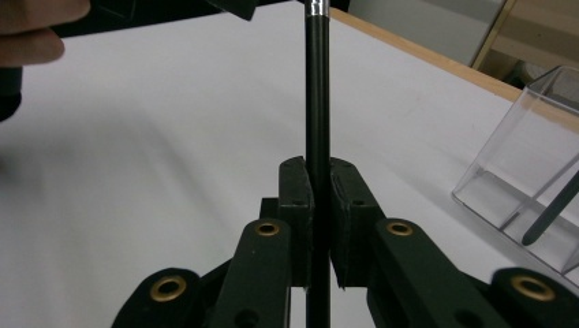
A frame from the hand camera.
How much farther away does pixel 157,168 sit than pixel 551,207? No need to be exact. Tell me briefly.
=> Approximately 6cm.
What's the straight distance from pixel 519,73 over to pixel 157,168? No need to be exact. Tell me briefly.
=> approx 204cm
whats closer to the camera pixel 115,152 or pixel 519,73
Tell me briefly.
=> Pixel 115,152 is closer to the camera.
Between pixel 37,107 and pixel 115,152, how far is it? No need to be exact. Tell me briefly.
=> Looks like 11cm.
